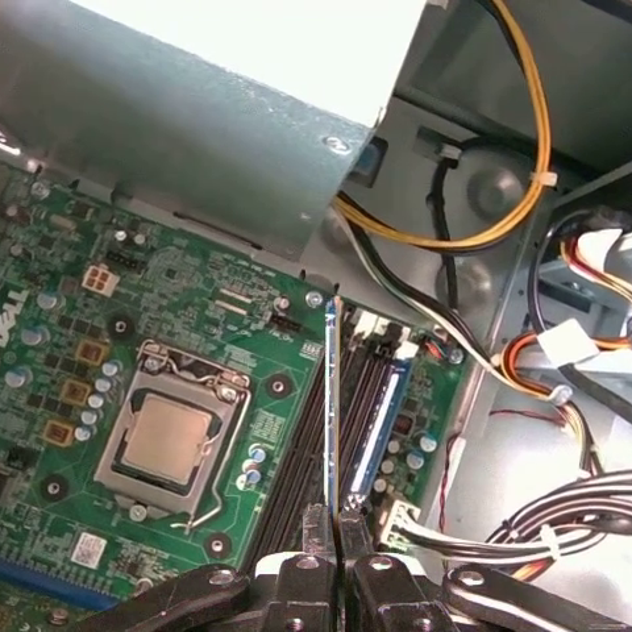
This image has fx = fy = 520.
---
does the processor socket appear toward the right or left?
Left
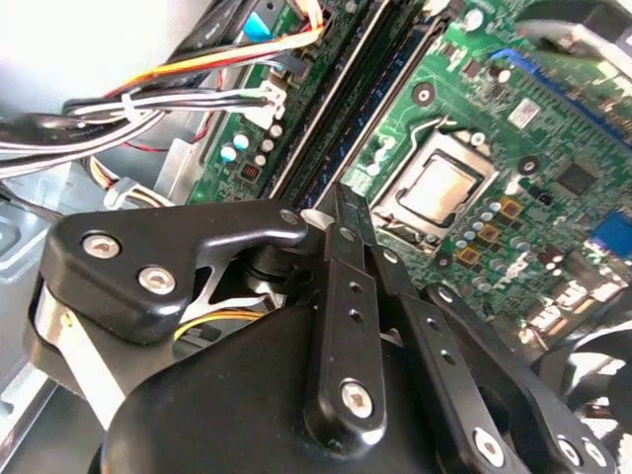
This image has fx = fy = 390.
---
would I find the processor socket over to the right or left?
Right
